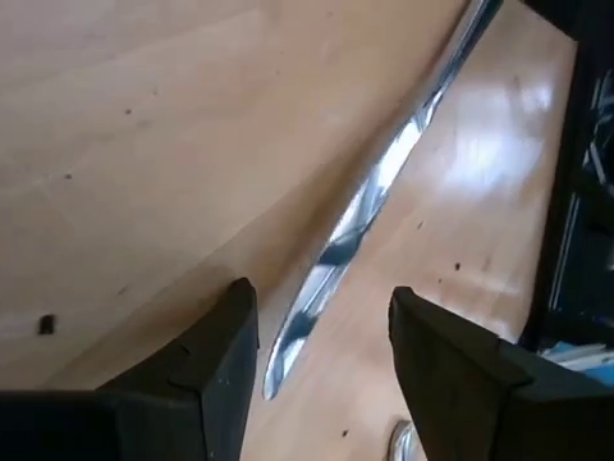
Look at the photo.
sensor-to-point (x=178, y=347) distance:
6.9 cm
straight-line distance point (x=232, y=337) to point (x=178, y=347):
1.1 cm
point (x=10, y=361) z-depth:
6.9 cm
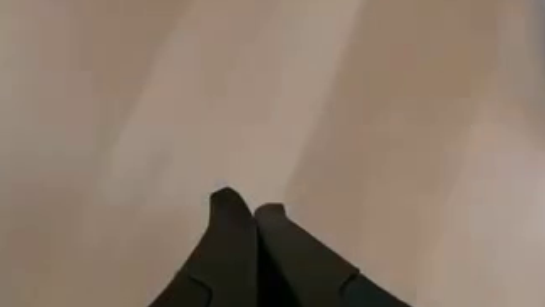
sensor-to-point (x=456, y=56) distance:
17.2 cm
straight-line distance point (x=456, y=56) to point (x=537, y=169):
4.3 cm
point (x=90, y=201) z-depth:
12.3 cm
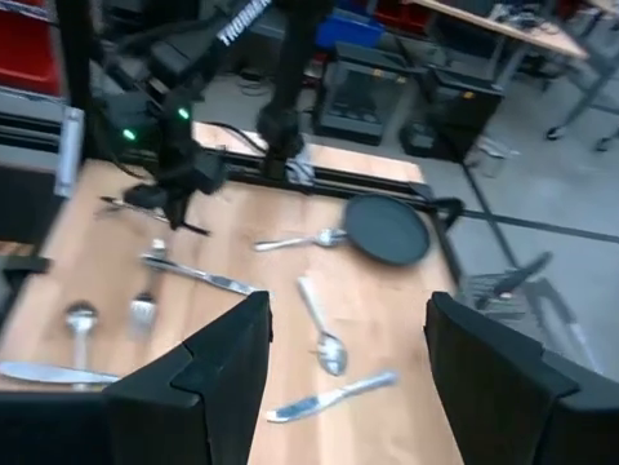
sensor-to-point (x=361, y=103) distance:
258.8 cm
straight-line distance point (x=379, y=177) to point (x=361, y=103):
174.9 cm
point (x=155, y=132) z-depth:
55.3 cm
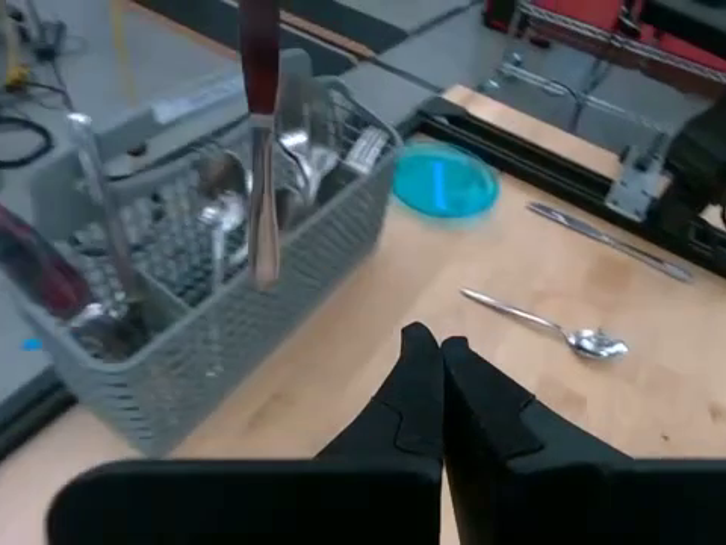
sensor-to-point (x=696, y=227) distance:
60.6 cm
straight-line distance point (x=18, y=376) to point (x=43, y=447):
111.0 cm
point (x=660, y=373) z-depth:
46.9 cm
